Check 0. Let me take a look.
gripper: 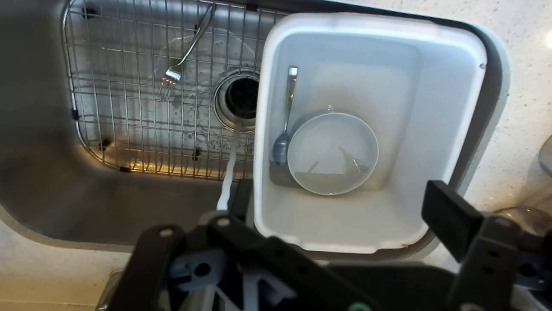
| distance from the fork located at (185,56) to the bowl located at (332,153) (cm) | 33.3 |
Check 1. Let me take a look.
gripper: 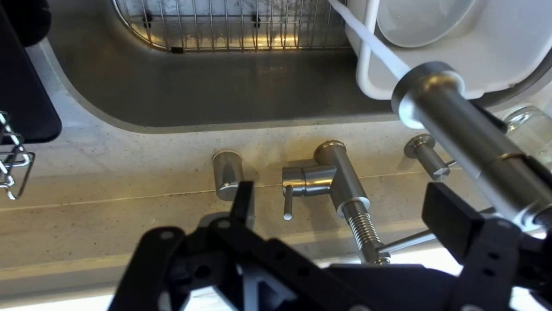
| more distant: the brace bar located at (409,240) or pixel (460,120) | brace bar located at (409,240) |
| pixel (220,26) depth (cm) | 58.1 |
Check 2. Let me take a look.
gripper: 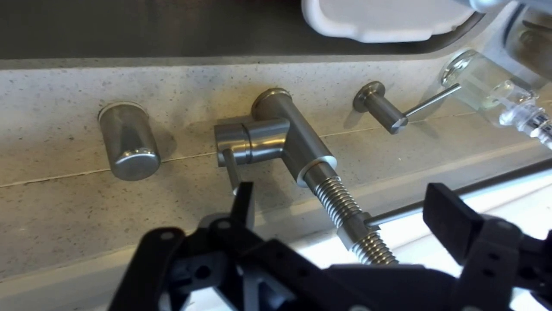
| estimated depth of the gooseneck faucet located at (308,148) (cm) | 32.3 |
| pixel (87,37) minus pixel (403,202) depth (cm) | -13.6 |
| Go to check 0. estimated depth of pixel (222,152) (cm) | 69.4 |
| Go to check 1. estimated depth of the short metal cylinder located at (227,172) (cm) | 44.9 |
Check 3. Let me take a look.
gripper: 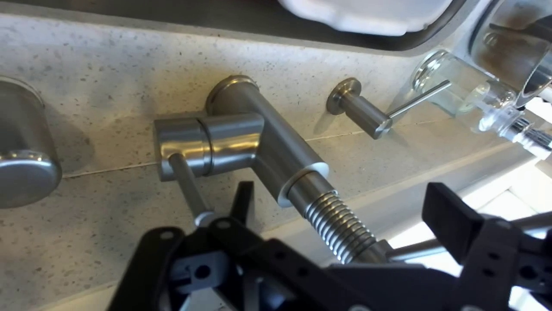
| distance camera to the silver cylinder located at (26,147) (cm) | 16.1 |
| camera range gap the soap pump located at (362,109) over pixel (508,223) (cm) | 25.2 |
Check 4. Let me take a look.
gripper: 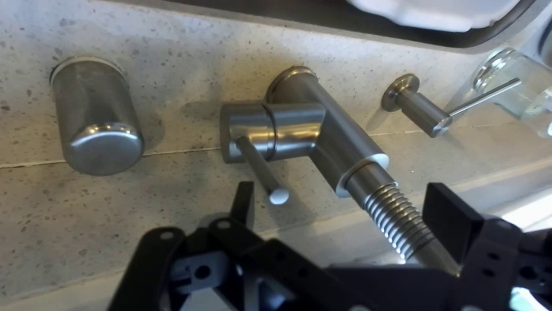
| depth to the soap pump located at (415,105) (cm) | 36.2 |
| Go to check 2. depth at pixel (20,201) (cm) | 30.2 |
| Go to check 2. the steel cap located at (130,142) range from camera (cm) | 27.7 |
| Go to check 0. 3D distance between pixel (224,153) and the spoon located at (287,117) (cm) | 17.1 |
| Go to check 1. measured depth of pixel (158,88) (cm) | 51.3 |
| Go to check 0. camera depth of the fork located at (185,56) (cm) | 58.5 |
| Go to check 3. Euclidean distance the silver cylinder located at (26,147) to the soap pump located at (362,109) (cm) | 30.9 |
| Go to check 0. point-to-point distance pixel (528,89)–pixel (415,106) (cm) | 19.2 |
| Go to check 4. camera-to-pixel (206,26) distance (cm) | 22.2 |
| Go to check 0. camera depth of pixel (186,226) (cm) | 57.6 |
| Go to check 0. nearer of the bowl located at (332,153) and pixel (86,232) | pixel (86,232) |
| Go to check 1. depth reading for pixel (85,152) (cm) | 43.5 |
